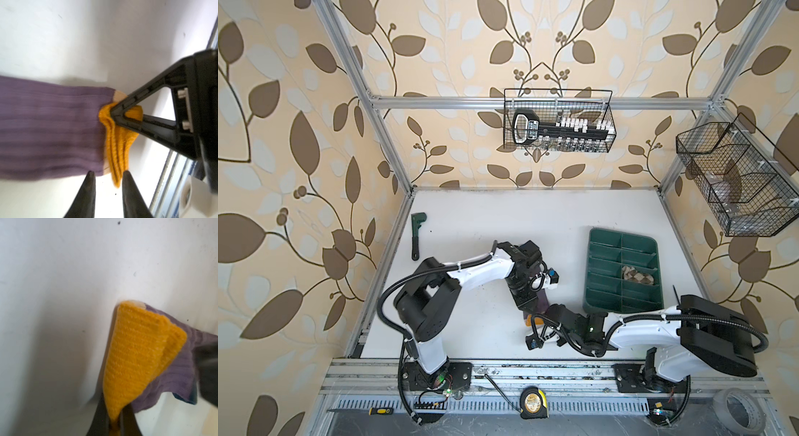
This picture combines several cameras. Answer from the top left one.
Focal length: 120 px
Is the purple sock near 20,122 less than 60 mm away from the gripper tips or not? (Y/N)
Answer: N
